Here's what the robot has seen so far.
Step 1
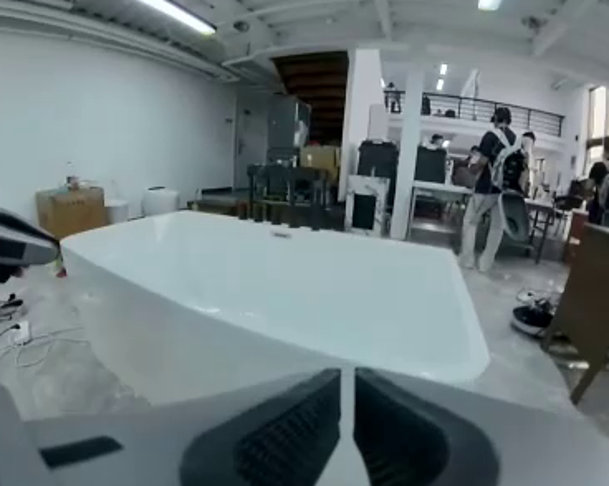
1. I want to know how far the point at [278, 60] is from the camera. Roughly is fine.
around 3.5 metres
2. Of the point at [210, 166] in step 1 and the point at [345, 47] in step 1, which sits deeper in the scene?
the point at [210, 166] in step 1
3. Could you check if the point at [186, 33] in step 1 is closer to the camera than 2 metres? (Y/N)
N
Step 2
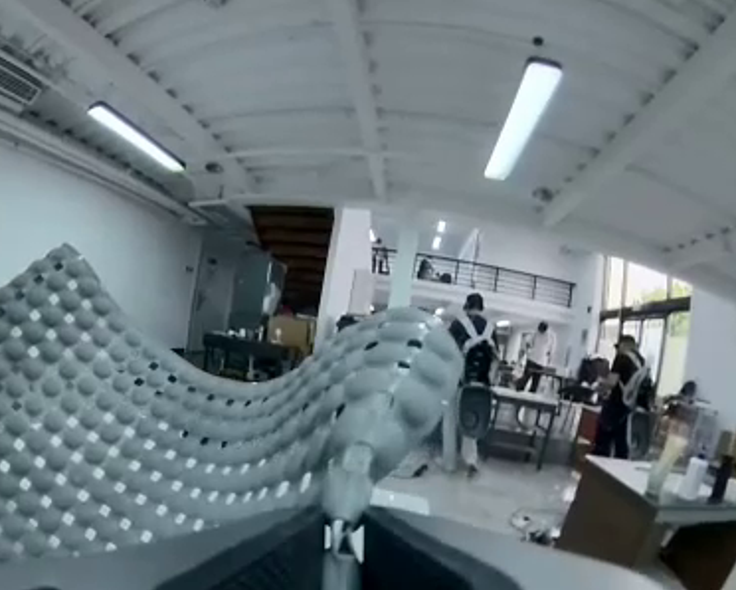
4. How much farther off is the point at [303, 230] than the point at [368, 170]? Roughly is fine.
around 1.1 metres
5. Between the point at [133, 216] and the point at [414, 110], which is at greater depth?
the point at [133, 216]
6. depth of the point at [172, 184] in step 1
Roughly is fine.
around 3.9 metres
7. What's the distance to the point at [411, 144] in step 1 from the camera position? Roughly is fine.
around 2.7 metres
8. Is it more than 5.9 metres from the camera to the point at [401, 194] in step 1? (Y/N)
N
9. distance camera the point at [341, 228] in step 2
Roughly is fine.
around 3.7 metres
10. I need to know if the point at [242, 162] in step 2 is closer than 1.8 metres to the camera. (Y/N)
N
